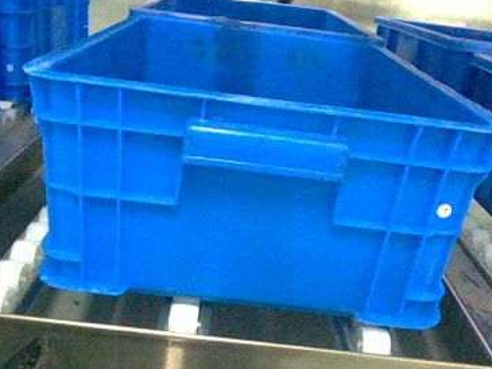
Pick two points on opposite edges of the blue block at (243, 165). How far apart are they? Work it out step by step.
Actual size ≈ 29.1 cm
Edge pixels: (44, 143), (473, 192)
Size in the image = sqrt((473 - 44)^2 + (192 - 143)^2) = 432 px
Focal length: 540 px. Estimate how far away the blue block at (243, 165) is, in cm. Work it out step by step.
Depth = focal length * actual size / size in the image = 540 * 29.1 / 432 = 36.4 cm
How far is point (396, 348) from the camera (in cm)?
41.9
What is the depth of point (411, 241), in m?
0.382
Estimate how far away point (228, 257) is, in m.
0.391
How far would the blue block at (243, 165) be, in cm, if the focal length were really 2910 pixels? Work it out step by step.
Depth = focal length * actual size / size in the image = 2910 * 29.1 / 432 = 196.0 cm
